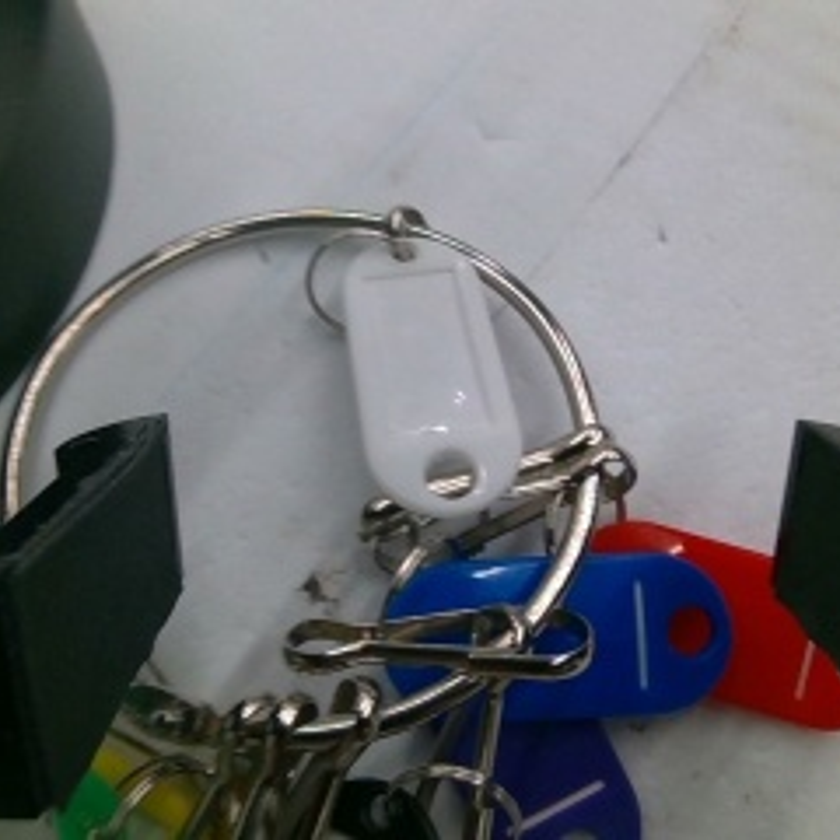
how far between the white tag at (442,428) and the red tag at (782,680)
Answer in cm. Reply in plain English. The white tag at (442,428) and the red tag at (782,680) are 6cm apart.
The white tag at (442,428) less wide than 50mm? yes
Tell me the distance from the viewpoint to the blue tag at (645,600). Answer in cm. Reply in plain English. From where the picture was taken, the blue tag at (645,600) is about 10cm away.
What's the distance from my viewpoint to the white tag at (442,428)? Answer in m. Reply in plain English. Along the camera's viewing axis, the white tag at (442,428) is 0.11m out.
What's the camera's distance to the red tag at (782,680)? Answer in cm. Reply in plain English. The camera is separated from the red tag at (782,680) by 11cm.
